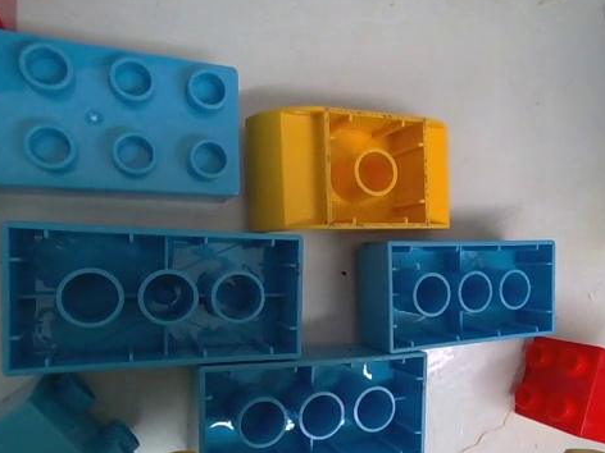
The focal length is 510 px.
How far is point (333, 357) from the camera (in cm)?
13.7
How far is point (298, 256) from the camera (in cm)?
12.8
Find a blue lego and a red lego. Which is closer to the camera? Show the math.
Blue lego: at (62, 114), depth ≈ 10.6 cm
Red lego: at (595, 393), depth ≈ 16.9 cm
Compare the depths: 10.6 < 16.9
Answer: blue lego
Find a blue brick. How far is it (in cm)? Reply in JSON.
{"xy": [430, 293], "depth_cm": 15.3}
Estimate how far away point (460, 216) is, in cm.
17.9
